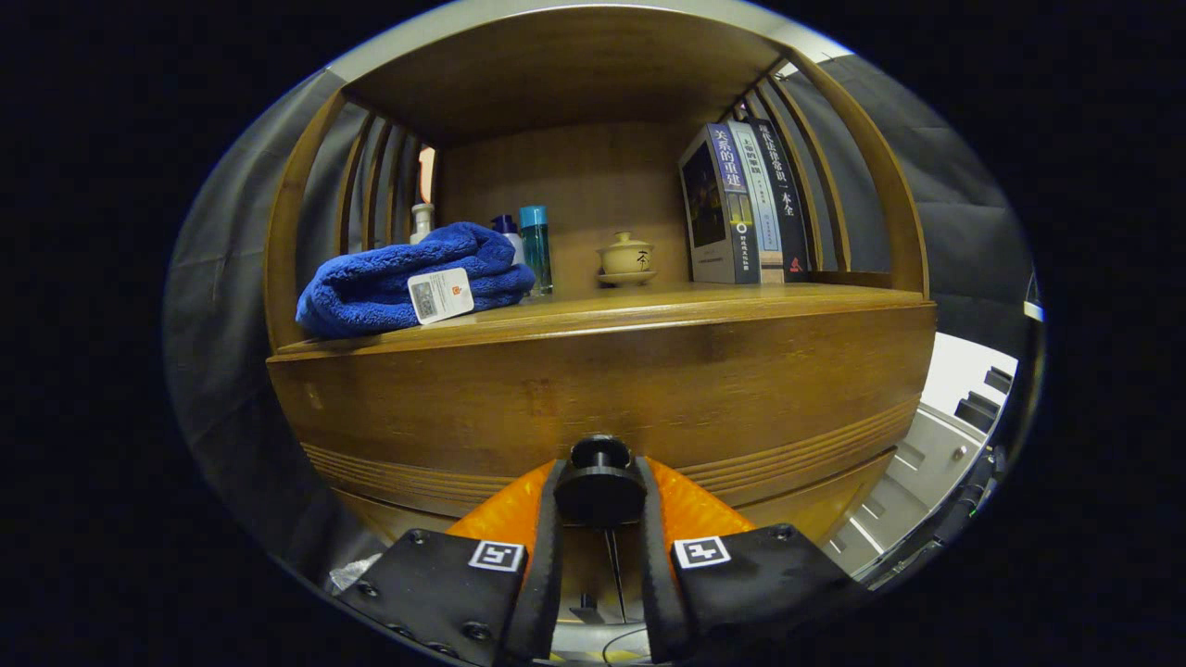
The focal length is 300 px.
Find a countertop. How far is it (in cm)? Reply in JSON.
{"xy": [649, 306], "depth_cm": 15.0}
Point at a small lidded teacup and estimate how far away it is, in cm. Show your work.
Position in the image: (626, 257)
Edge pixels: (599, 259), (651, 259)
Size in pixels = 651 − 599 = 52 px
True size ≈ 7.4 cm
Distance = focal length × true size / size in pixels = 300 × 7.4 / 52 = 42.7 cm
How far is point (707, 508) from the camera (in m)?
0.090
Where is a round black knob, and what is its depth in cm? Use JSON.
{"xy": [599, 482], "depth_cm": 10.5}
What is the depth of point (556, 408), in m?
0.143
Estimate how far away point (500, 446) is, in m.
0.148
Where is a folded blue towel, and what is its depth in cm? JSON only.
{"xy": [400, 274], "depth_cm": 16.0}
